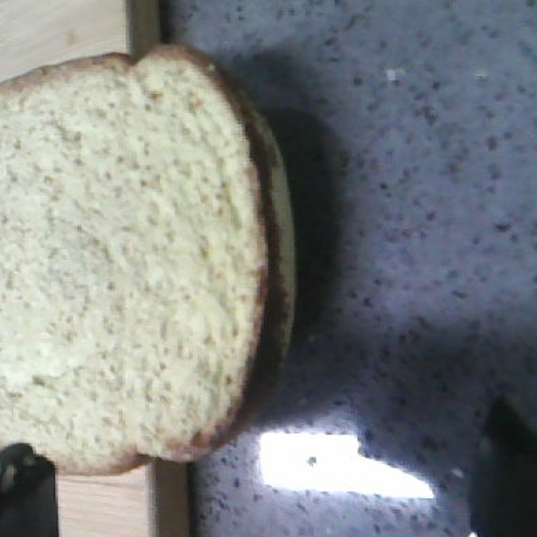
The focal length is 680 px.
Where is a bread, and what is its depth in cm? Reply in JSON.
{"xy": [91, 228], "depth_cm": 18.3}
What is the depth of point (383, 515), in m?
0.173
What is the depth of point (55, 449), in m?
0.187
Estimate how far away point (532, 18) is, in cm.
16.0
